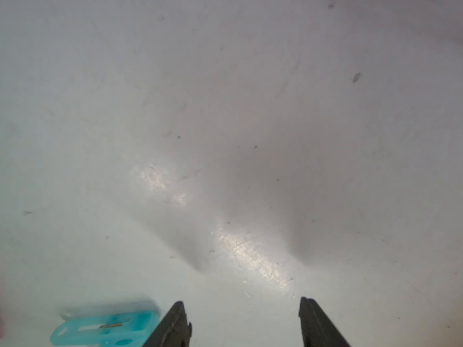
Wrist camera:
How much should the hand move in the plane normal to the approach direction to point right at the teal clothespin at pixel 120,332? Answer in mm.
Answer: left by 61 mm / down by 28 mm
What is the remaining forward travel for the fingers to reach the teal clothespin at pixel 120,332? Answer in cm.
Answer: 0.7 cm
